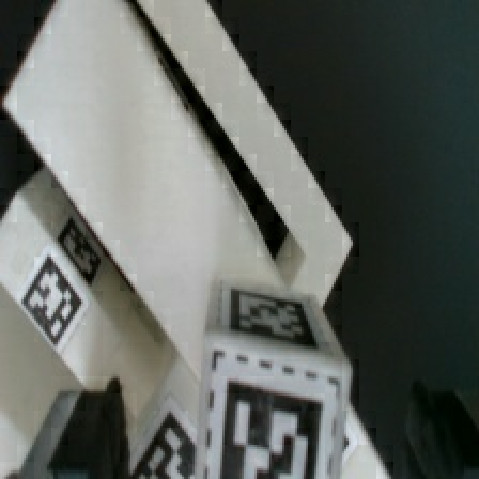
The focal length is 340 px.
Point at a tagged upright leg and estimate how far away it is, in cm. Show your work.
Position in the image: (274, 385)
Edge pixels: (201, 379), (348, 392)
Apparent size = sqrt((348 - 201)^2 + (392 - 379)^2) = 148 px
True size ≈ 2.8 cm
Distance from the camera = focal length * true size / apparent size = 340 * 2.8 / 148 = 6.4 cm
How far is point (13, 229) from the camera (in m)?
0.156
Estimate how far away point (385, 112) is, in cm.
20.7
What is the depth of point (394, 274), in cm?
22.7
